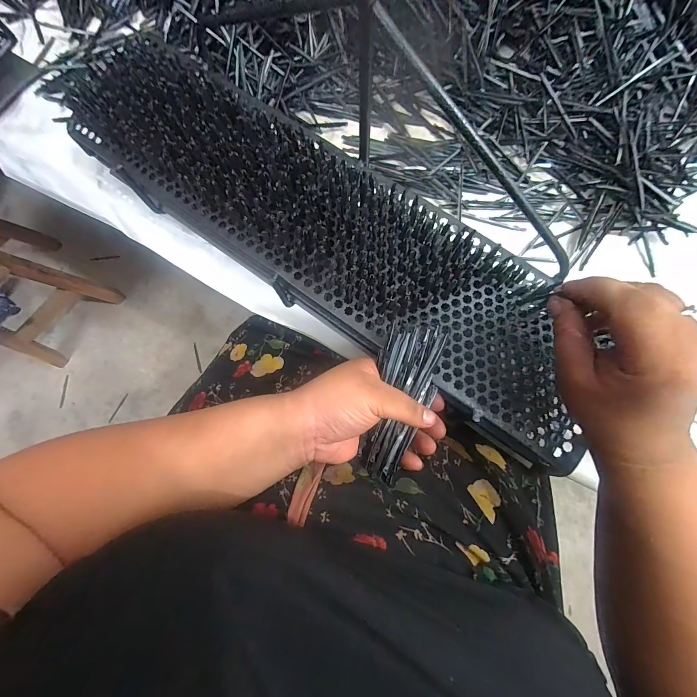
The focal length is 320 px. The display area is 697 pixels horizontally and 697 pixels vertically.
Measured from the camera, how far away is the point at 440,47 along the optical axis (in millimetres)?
403

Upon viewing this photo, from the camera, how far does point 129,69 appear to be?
1.058 feet

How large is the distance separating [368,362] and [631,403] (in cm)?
17.6

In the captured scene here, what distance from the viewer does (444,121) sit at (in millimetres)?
418

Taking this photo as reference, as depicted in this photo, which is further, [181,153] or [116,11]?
[116,11]

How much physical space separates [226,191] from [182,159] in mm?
54

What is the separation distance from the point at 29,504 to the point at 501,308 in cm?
38.1

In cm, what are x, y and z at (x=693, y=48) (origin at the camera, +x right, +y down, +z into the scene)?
(41.5, -36.1, 38.1)

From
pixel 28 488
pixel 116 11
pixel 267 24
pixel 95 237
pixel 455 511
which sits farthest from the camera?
pixel 95 237

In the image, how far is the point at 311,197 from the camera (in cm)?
28.7

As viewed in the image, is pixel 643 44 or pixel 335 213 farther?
pixel 643 44

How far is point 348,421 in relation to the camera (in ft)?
0.785

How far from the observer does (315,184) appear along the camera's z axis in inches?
11.37

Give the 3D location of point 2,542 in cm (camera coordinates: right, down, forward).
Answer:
(-20.7, 11.6, 19.0)

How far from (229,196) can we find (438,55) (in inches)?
13.51

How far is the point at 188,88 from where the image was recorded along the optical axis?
0.317m

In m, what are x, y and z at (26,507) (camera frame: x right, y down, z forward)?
(-0.205, 0.101, 0.202)

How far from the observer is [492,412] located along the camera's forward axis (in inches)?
10.74

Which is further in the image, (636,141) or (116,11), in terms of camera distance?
(116,11)

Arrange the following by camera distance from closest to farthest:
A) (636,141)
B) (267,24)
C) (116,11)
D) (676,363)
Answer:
(676,363), (636,141), (267,24), (116,11)

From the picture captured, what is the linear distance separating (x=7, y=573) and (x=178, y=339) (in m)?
0.795

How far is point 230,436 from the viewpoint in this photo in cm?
23.5

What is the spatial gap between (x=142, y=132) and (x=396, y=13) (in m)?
0.355
